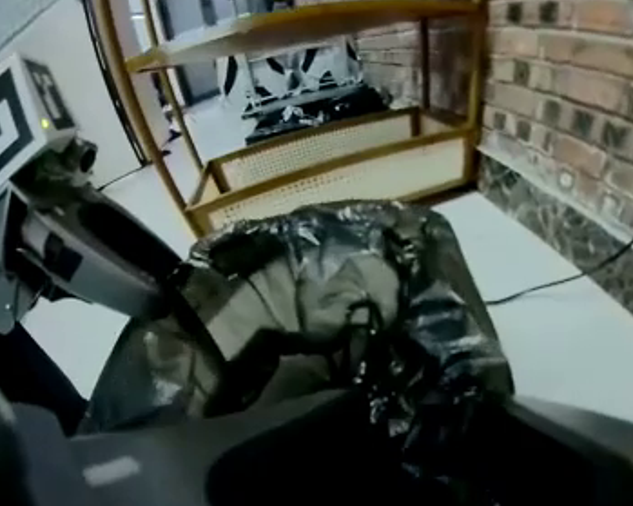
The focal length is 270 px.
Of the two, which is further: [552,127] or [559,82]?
[552,127]

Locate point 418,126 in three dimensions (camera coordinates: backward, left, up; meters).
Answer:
(-0.777, -0.294, 0.406)

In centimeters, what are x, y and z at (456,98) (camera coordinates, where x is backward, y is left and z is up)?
(-61.9, -34.7, 43.0)

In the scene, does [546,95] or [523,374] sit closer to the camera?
[523,374]

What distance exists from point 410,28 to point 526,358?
0.99 meters

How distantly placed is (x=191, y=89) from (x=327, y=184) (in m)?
6.01

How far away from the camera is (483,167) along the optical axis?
581 mm

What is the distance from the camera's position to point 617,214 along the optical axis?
258 millimetres

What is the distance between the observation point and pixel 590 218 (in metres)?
0.31

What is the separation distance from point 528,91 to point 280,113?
1084 millimetres

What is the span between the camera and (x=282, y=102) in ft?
4.36

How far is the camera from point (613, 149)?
23.6 cm

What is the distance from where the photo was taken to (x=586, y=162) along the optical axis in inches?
11.62

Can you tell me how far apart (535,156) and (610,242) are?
0.768ft

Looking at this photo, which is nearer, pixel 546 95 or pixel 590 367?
pixel 590 367

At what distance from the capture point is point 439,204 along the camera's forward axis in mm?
645

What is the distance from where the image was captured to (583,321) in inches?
11.47
